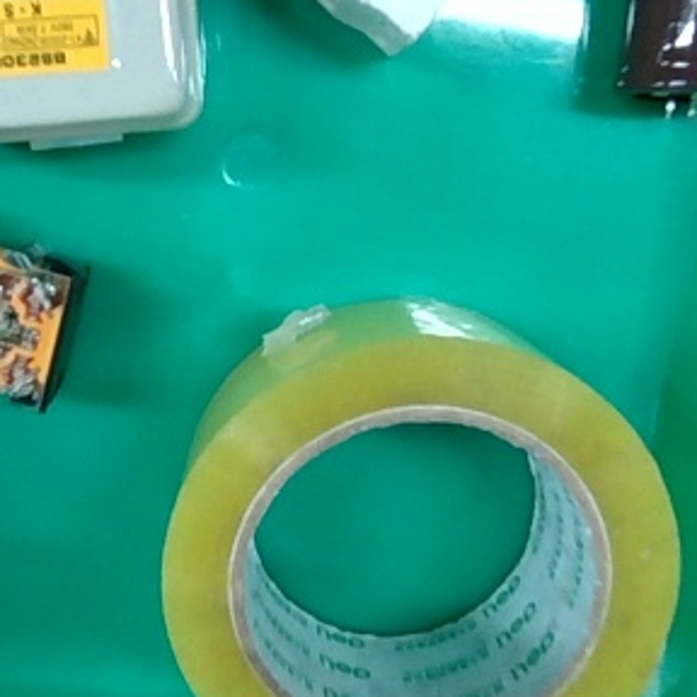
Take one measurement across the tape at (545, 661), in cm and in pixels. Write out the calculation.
Actual span ≈ 10.9 cm
Edges: (182, 489), (665, 631)
Span in the image = √((665 - 182)² + (631 - 489)²) = 503 px
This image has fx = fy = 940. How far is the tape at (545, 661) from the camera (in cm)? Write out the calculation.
Distance from the camera = focal length · actual span / span in the image = 940 · 10.9 / 503 = 20.4 cm
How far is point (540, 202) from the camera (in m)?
0.23
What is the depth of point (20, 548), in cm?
25.3
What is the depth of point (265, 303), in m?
0.23
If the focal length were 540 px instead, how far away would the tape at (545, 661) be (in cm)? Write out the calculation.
Distance from the camera = focal length · actual span / span in the image = 540 · 10.9 / 503 = 11.7 cm
